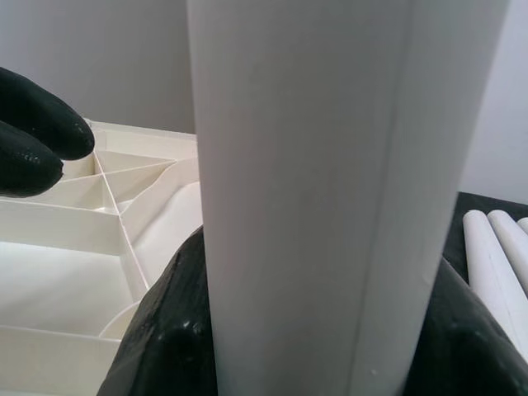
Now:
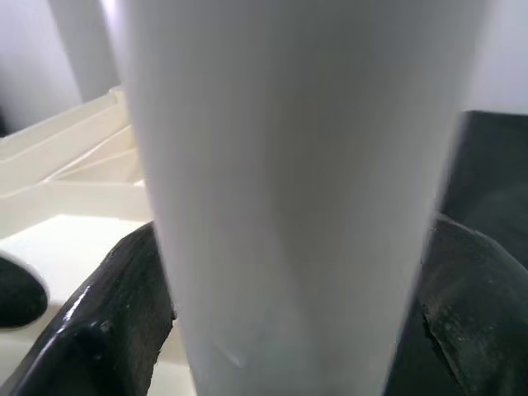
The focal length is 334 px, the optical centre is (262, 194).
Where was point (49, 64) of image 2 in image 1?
out of view
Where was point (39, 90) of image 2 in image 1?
out of view
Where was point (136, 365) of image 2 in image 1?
on the gripper
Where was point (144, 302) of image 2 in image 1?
on the gripper
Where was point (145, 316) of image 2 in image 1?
on the gripper
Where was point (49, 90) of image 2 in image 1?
out of view
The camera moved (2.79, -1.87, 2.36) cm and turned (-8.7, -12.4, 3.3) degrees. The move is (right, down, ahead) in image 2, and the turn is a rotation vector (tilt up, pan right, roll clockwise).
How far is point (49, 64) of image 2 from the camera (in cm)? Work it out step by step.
Same point in image 1: out of view, so can't triangulate
Depth by eye: about 79.7 cm
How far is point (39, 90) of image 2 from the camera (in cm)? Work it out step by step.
Same point in image 1: out of view, so can't triangulate
Depth by eye: about 82.5 cm
